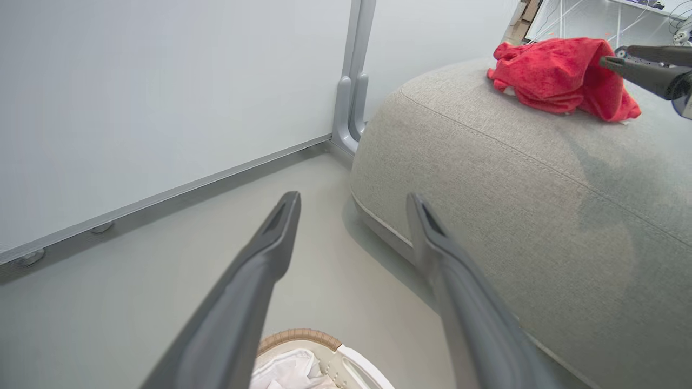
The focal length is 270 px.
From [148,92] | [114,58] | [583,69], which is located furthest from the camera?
[148,92]

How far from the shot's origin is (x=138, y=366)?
1.145 ft

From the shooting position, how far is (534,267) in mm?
319

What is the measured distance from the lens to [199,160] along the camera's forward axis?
51.4 cm

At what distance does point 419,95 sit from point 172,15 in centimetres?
37.4

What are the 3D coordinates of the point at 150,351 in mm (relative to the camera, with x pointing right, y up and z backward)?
(-288, -245, -365)

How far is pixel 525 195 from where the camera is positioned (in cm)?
30.9

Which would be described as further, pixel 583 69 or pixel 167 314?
pixel 167 314

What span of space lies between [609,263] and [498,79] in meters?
0.271

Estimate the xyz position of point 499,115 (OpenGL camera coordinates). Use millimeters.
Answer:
(204, 93, -350)

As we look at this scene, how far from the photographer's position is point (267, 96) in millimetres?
545

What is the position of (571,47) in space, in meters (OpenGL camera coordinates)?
(0.276, 0.169, -0.311)

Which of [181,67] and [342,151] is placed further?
[342,151]

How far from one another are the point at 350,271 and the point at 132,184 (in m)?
0.427

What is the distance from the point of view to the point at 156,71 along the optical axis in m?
0.380

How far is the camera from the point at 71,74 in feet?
1.024

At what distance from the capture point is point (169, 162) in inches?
18.62

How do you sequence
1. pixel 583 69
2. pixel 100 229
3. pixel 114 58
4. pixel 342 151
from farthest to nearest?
1. pixel 342 151
2. pixel 100 229
3. pixel 114 58
4. pixel 583 69

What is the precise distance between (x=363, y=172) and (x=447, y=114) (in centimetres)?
17.0

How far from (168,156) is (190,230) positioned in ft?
0.515

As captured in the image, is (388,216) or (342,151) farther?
(342,151)

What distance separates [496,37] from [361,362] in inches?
56.78

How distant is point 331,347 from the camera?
0.930 feet
